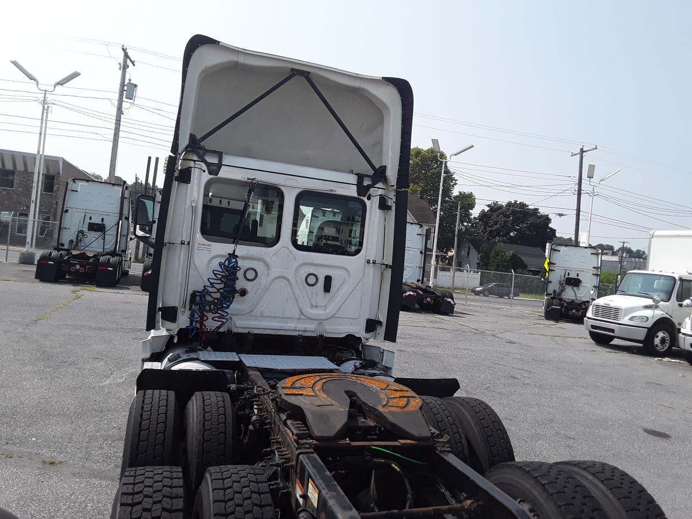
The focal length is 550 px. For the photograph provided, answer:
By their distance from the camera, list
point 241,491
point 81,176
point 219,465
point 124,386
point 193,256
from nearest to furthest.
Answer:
point 241,491, point 219,465, point 193,256, point 124,386, point 81,176

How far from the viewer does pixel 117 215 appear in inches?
809

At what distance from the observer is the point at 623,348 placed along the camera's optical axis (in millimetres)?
16719

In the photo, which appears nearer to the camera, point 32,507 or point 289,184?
point 32,507

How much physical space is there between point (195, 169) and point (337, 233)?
55.2 inches

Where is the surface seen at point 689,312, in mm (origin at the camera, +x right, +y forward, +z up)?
(9965, 15852, -1529)

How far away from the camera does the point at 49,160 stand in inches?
1629

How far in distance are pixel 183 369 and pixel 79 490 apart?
3.86 feet

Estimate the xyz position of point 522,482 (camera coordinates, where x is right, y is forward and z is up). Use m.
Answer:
(0.82, 2.53, -1.03)

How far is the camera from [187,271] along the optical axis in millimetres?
4648

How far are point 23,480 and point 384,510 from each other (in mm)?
2795

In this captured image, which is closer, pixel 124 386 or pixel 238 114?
pixel 238 114

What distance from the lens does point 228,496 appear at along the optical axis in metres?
2.48

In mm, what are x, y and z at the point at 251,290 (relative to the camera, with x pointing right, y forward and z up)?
(-843, 4863, -279)

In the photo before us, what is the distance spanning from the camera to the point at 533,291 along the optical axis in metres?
44.1

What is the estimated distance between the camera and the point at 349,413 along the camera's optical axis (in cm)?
287

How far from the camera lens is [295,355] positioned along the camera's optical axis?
4.86 m

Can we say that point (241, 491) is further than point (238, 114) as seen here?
No

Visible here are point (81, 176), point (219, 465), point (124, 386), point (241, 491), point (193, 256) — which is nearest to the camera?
point (241, 491)

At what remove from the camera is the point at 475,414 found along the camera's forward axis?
367 centimetres

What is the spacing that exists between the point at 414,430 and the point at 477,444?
96cm

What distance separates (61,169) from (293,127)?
42642 millimetres

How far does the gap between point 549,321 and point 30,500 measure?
2291 cm
